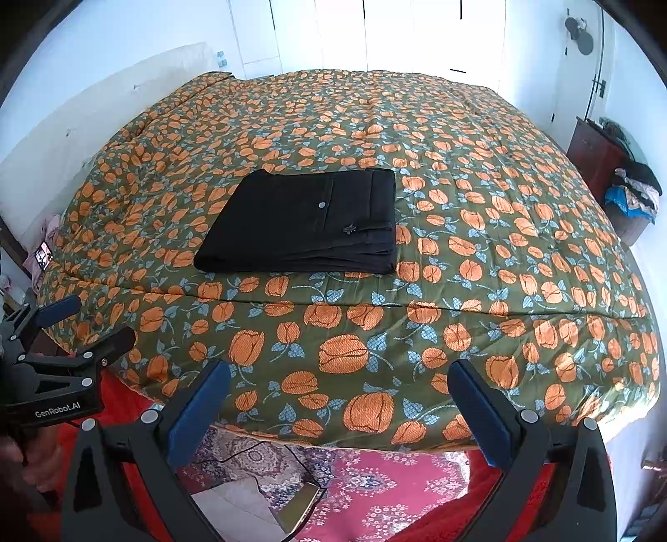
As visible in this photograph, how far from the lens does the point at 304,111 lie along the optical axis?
0.81 m

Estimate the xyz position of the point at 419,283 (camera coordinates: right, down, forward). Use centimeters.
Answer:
(10.9, -0.4, 33.2)

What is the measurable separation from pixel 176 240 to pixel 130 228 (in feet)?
0.76

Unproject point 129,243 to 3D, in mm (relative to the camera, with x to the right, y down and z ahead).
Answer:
(-510, -107, 471)

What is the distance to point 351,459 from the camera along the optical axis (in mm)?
592

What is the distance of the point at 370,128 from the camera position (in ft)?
2.05

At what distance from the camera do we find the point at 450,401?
0.22m

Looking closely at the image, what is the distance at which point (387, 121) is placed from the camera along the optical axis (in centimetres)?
64.4

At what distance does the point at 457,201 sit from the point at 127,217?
2.734 feet

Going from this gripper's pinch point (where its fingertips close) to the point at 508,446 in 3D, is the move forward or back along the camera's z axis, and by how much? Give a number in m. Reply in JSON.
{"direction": "back", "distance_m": 0.073}

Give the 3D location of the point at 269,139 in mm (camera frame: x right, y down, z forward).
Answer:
(-201, -436, 654)

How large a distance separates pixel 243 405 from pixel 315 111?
0.93 meters

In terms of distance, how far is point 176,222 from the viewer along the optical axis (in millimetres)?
492

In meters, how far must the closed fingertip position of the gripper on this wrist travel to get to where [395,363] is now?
0.16

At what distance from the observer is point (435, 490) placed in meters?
0.51

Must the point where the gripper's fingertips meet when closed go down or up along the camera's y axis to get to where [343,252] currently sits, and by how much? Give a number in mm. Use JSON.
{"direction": "up", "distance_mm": 82}

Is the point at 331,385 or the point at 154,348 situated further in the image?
the point at 154,348

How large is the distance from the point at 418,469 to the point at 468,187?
714mm

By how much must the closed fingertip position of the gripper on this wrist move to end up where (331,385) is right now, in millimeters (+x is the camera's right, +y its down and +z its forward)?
(-8, 72, 138)

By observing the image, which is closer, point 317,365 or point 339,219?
point 317,365

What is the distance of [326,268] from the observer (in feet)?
1.17

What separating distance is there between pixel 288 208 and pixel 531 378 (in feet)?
1.41

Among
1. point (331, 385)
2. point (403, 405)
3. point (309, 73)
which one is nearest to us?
point (403, 405)

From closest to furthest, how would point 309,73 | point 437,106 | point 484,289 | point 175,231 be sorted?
point 484,289 < point 175,231 < point 437,106 < point 309,73

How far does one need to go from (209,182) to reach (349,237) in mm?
451

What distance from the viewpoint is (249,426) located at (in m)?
0.25

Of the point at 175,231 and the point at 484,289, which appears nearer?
the point at 484,289
